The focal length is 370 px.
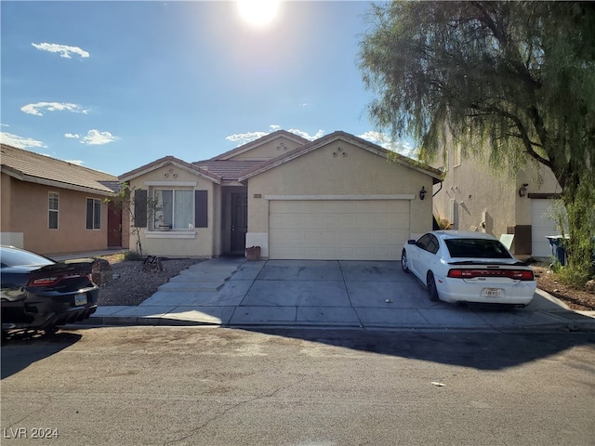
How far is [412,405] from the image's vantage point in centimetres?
386

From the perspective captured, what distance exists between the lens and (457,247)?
841 centimetres

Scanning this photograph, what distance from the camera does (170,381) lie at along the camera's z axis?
14.4 ft

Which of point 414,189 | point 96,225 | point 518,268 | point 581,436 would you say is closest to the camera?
point 581,436

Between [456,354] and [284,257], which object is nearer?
[456,354]

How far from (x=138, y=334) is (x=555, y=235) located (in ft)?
45.2

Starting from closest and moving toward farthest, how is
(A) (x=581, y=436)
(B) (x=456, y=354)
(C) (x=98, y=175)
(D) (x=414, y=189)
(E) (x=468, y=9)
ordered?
(A) (x=581, y=436)
(B) (x=456, y=354)
(E) (x=468, y=9)
(D) (x=414, y=189)
(C) (x=98, y=175)

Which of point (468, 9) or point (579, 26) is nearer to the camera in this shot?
point (579, 26)

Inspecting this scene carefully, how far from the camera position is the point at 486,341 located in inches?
245

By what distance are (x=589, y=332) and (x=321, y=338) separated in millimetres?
5099

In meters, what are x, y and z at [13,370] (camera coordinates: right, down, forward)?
(-3.58, 1.86, 4.66)

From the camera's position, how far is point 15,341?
5.84m

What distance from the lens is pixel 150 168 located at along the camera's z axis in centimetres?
1332

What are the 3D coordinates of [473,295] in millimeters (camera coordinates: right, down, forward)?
(3629, 1503, 7621)

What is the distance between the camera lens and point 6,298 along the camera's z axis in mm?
5367

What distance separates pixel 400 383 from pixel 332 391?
87cm

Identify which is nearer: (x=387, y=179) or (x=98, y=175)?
(x=387, y=179)

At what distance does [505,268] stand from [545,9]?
18.9 ft

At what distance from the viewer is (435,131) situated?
10250mm

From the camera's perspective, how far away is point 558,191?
13.2 m

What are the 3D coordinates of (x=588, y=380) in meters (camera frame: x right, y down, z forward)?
(3.61, 1.96, 4.59)

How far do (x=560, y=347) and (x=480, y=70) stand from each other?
20.9 feet

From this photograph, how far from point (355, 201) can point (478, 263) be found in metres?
5.70
